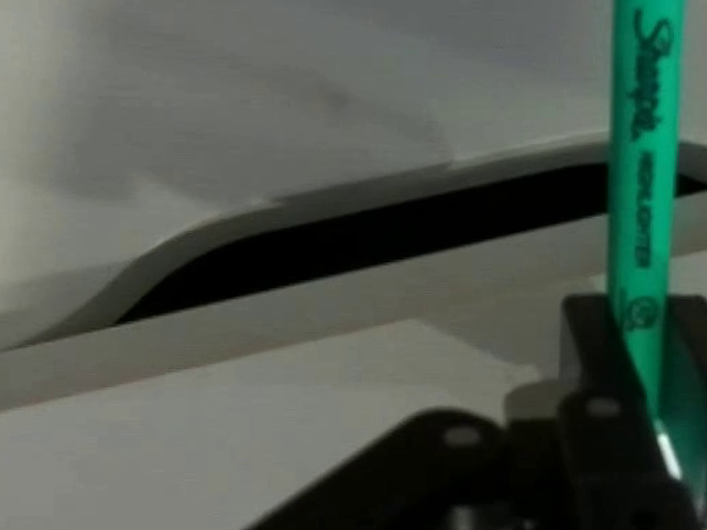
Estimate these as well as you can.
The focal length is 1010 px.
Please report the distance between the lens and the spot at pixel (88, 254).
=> 20.6 centimetres.
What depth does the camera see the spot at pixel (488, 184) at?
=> 20.9 centimetres.
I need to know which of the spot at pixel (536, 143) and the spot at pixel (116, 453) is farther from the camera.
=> The spot at pixel (536, 143).
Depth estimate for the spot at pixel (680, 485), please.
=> 10.1 centimetres.
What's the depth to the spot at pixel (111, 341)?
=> 19.2 centimetres.
